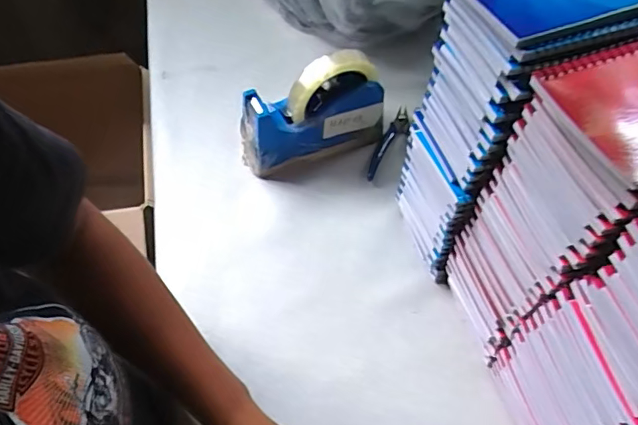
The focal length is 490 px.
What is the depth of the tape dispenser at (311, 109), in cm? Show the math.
Edge pixels: (240, 136), (382, 87)
Real size: about 16.5 cm
Size in pixels = sqrt((382 - 240)^2 + (136 - 87)^2) = 150 px
Distance from the camera = focal length * real size / size in pixels = 490 * 16.5 / 150 = 53.9 cm
